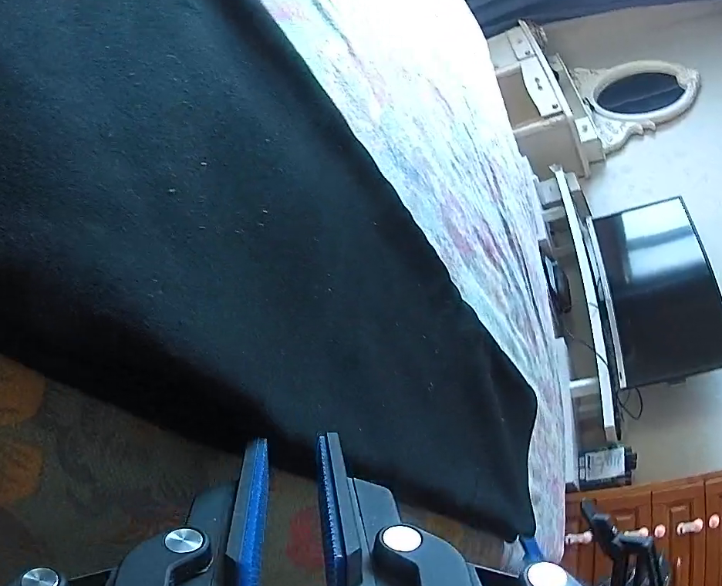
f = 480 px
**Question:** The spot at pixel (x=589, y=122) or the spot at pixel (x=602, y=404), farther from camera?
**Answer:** spot at pixel (x=589, y=122)

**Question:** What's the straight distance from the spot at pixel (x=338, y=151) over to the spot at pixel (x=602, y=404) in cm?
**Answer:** 171.3

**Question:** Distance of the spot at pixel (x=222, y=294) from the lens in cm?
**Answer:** 12.5

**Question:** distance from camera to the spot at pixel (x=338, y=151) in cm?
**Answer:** 20.5

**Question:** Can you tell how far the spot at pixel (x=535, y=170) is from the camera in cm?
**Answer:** 238.6

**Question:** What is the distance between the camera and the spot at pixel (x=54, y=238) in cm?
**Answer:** 8.3

